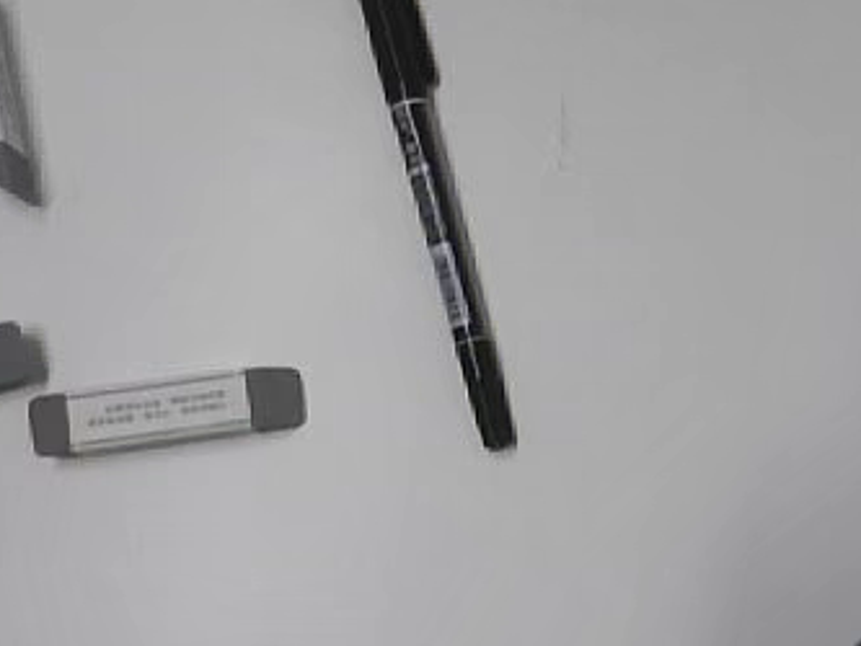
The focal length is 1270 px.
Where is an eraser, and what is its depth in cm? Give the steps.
Location: (262, 399)
Edges: (33, 429), (302, 395)
Apparent size = √((302 - 33)² + (429 - 395)²) = 271 px
True size ≈ 6.5 cm
Distance = focal length · true size / apparent size = 1270 · 6.5 / 271 = 30.5 cm
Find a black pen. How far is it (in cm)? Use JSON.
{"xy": [402, 47], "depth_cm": 32.0}
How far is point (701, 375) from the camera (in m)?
0.323
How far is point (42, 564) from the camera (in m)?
0.320
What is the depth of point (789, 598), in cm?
32.0
